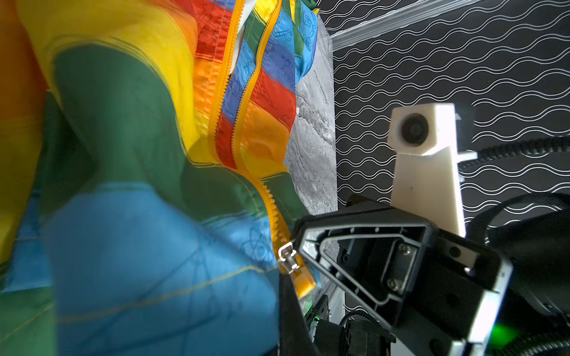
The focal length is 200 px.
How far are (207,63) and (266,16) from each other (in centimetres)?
12.9

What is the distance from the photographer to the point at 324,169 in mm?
546

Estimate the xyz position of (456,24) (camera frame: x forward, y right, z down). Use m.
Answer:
(0.558, 0.501, -0.381)

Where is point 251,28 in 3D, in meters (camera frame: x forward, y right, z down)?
(0.233, -0.033, -0.153)

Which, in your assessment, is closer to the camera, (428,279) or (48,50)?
(48,50)

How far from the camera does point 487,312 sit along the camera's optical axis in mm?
102

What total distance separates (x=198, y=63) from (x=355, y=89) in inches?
25.18

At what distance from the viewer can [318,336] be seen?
38.6 cm

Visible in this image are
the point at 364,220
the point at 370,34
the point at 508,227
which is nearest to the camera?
the point at 364,220

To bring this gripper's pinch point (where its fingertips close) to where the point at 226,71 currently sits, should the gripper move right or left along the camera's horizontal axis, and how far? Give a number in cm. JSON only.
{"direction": "left", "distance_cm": 5.0}

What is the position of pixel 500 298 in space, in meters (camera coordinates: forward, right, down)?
(0.104, 0.117, 0.064)

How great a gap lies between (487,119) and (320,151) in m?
0.435

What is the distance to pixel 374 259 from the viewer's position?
0.430 ft

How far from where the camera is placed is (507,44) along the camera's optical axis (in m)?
0.501

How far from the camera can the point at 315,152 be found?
498mm

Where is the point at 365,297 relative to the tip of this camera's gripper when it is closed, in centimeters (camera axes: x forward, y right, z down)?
(2.6, 5.2, 2.2)

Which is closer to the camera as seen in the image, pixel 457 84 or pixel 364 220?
pixel 364 220

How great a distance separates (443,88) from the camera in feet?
1.841

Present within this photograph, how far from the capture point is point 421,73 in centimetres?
59.2

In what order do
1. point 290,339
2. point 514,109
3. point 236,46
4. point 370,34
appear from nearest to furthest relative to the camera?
point 290,339, point 236,46, point 514,109, point 370,34

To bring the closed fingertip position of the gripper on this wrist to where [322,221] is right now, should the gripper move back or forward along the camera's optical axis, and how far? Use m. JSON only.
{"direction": "forward", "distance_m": 0.020}

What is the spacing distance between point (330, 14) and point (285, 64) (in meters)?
0.472

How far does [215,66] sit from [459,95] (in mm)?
669

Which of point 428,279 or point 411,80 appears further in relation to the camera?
point 411,80

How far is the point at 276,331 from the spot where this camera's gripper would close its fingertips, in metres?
0.023

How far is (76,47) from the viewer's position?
8.2 centimetres

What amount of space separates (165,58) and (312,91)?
0.436 metres
